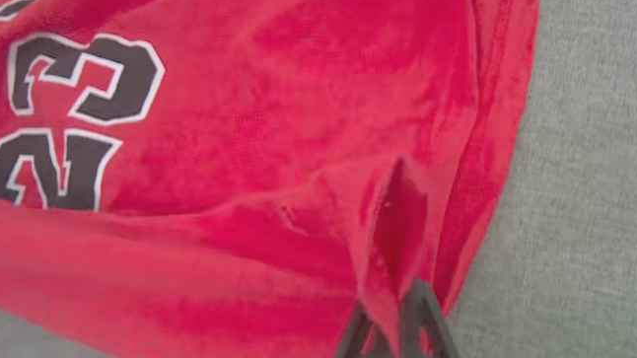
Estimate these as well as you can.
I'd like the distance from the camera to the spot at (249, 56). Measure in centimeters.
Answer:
19.3
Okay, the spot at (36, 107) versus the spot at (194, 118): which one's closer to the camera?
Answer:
spot at (194, 118)
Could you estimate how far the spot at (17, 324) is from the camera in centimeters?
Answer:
21.6
